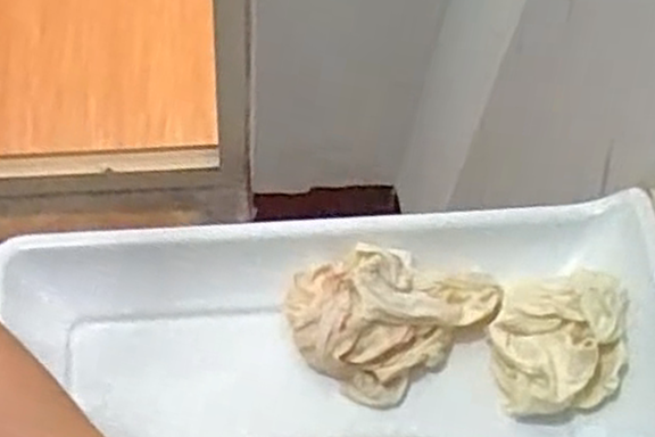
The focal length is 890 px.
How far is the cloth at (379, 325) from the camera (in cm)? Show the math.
Edges: (283, 308), (499, 308)
Real span ≈ 14.6 cm
Span in pixels = 499 − 283 = 216 px
Distance from the camera = focal length × real span ÷ span in pixels = 890 × 14.6 ÷ 216 = 60.2 cm
